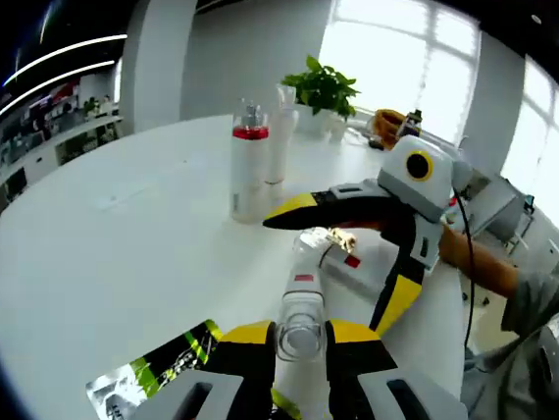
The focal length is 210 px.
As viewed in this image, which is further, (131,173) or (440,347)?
(131,173)

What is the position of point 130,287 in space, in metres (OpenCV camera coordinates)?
(-0.167, 0.080, 0.176)

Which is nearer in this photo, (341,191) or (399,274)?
(399,274)

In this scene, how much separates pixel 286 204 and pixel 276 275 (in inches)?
3.50

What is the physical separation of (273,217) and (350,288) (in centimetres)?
12.7

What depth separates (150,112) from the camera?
199.5cm

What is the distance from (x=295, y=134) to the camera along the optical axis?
2.749ft

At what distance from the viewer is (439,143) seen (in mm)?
1604

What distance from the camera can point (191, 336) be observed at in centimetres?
14.7

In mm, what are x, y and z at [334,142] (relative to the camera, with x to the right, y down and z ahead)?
(230, -288, 829)

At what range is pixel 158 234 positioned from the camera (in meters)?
0.252

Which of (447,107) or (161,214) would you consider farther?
(447,107)

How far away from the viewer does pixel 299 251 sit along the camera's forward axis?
0.245 metres

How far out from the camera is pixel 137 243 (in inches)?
9.06

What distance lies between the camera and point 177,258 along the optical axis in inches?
8.77

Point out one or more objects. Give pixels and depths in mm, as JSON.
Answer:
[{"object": "potted plant", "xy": [324, 86], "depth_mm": 772}, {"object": "tall white tube", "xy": [279, 140], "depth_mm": 301}, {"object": "upright white bottle", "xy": [248, 175], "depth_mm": 257}, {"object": "white table", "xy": [118, 243], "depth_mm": 223}]

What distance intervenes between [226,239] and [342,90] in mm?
852

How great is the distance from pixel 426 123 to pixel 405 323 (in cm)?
228.1
